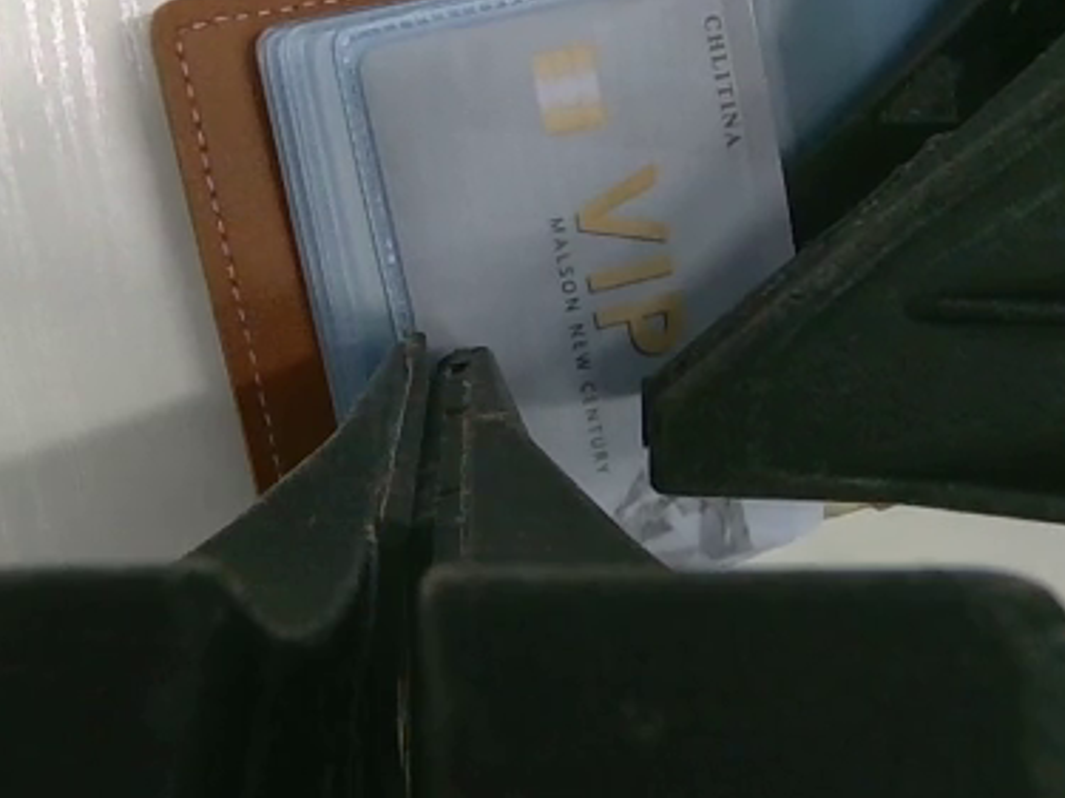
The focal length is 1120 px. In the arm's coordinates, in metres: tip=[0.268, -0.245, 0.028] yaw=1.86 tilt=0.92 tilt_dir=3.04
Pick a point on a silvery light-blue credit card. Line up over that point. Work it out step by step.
Silvery light-blue credit card: at (572, 157)
Spot straight below the gripper: (416, 361)
Gap right in the image ≈ 0.015 m
Gap up in the image ≈ 0.029 m
Image right, in the arm's axes = (cos(yaw), sin(yaw)) = (cos(1.86), sin(1.86)) = (-0.285, 0.958)
Image up, in the arm's axes = (-sin(yaw), cos(yaw)) = (-0.958, -0.285)
Move = gap right × image right + gap up × image up = 0.015 × (-0.285, 0.958) + 0.029 × (-0.958, -0.285) = (-0.032, 0.006) m
Target = tip + move = (0.268, -0.245) + (-0.032, 0.006) = (0.236, -0.239) m
Distance to move = √((-0.032)² + 0.006²) = 0.033 m
Lined up to begin with (within 0.02 m)? 0.033 ≥ 0.02, so no
